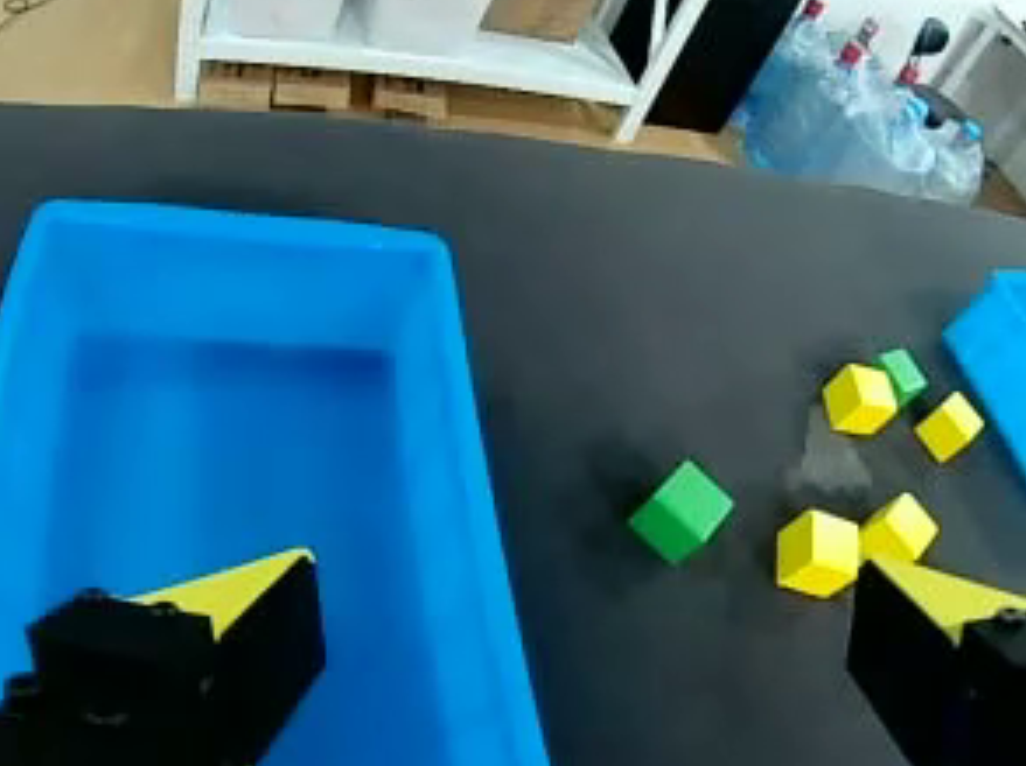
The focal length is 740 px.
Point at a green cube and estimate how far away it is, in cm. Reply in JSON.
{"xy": [684, 508], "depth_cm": 30.5}
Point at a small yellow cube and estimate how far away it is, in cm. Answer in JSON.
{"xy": [950, 428], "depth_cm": 42.8}
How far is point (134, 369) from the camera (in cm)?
26.9
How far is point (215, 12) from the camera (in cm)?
132.3
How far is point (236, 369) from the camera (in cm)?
29.0
